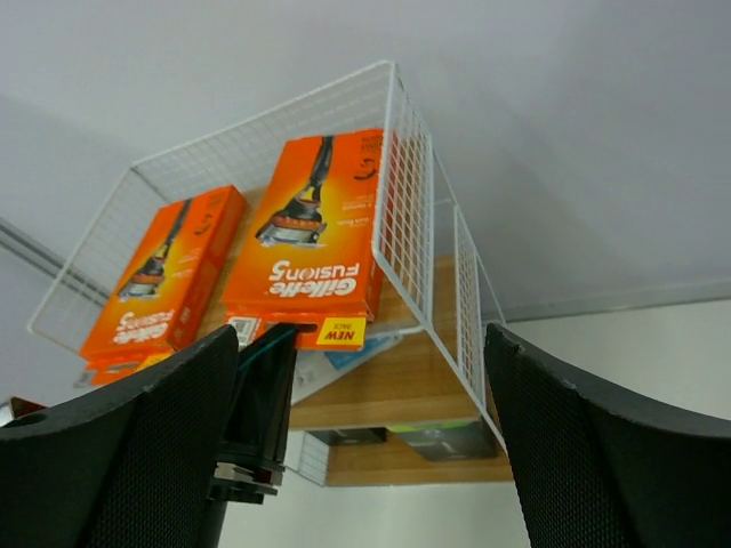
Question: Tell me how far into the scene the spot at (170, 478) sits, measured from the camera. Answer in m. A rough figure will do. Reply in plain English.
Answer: Looking through the camera, the spot at (170, 478) is about 0.10 m away.

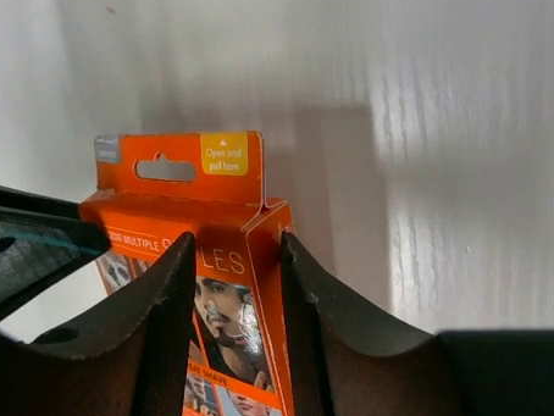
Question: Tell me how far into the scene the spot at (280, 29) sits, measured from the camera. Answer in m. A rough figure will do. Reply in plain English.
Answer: Looking through the camera, the spot at (280, 29) is about 0.18 m away.

